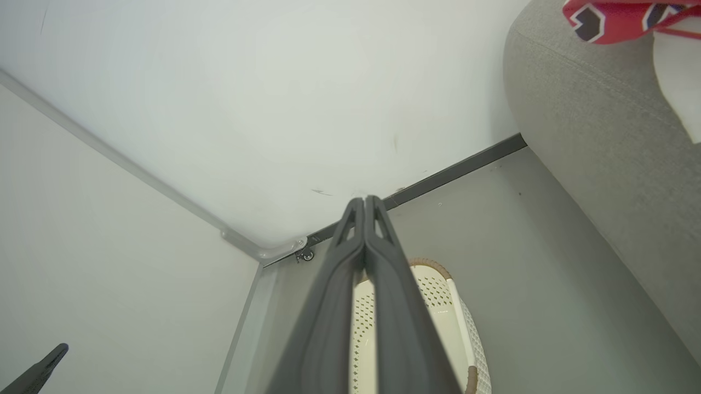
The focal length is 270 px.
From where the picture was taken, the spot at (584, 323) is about 15.5 inches away.
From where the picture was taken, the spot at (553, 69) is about 11.9 inches away.
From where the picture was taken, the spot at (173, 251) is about 28.2 inches away.
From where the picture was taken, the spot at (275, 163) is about 27.9 inches away.
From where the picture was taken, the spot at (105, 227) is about 24.1 inches away.
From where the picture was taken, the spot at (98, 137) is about 26.2 inches away.
